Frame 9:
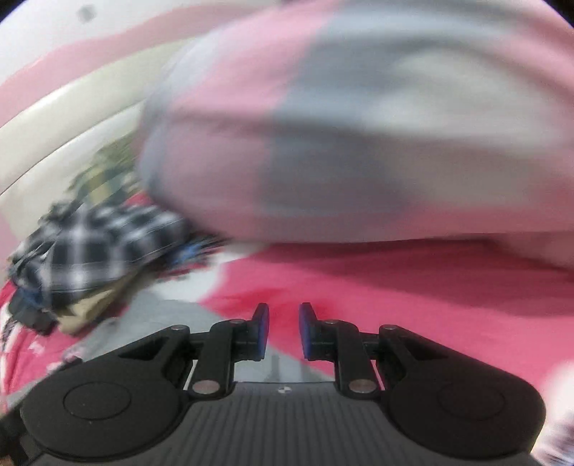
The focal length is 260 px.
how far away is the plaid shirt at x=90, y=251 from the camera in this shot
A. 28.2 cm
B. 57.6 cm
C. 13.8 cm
A. 28.2 cm

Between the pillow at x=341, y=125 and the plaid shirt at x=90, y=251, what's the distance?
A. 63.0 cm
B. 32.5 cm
B. 32.5 cm

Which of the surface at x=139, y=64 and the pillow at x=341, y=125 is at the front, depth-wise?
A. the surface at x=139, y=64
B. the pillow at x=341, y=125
B. the pillow at x=341, y=125

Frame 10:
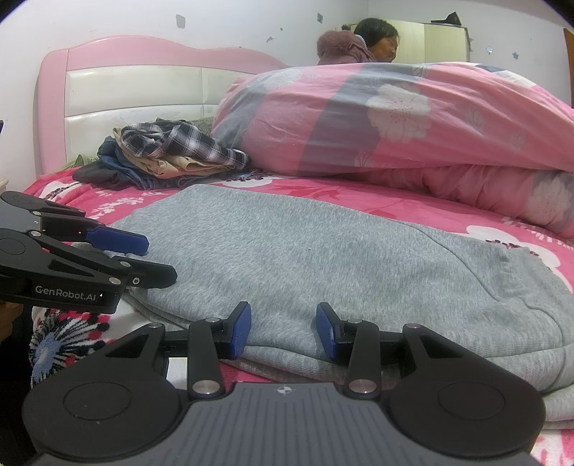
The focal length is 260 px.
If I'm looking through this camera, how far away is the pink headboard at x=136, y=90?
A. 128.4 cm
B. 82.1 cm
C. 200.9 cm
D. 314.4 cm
B. 82.1 cm

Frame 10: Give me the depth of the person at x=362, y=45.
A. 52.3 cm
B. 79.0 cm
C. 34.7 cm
B. 79.0 cm

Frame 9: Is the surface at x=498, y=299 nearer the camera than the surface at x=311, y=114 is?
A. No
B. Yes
A. No

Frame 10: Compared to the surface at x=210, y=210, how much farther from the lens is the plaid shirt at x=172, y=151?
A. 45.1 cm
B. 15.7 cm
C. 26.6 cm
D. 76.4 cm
B. 15.7 cm

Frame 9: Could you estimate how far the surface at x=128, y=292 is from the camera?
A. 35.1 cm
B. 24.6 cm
A. 35.1 cm

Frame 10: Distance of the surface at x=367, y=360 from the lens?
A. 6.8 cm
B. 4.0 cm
A. 6.8 cm

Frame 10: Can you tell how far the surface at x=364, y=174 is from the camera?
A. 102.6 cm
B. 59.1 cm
B. 59.1 cm

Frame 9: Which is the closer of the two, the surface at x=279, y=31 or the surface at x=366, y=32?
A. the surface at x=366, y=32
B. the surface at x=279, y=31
A. the surface at x=366, y=32

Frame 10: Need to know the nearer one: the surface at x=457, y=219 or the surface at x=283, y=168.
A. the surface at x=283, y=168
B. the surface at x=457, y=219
B. the surface at x=457, y=219

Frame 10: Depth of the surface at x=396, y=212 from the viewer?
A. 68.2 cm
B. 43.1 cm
B. 43.1 cm

